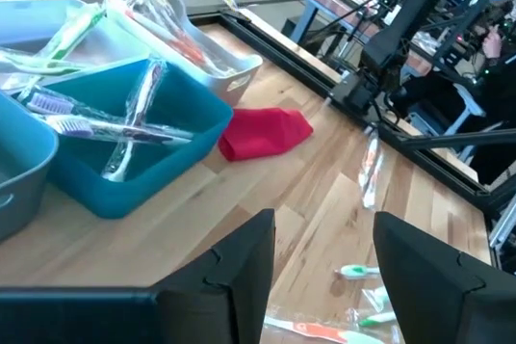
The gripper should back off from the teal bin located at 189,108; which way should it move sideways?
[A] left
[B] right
B
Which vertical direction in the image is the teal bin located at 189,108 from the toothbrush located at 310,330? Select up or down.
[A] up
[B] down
A
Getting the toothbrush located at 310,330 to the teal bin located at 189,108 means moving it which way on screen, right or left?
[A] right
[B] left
B
